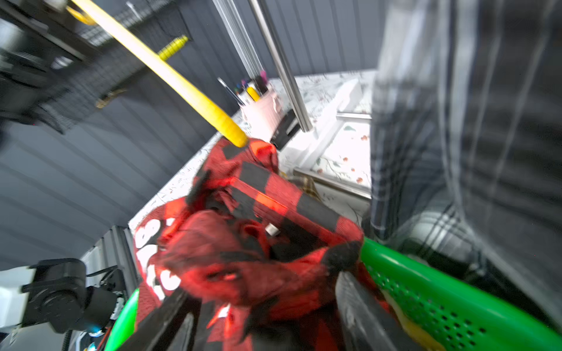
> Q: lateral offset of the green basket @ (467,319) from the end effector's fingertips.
Right by 0.136 meters
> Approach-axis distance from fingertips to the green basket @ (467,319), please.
Approx. 0.019 meters
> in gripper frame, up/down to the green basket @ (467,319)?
Down by 0.060 meters
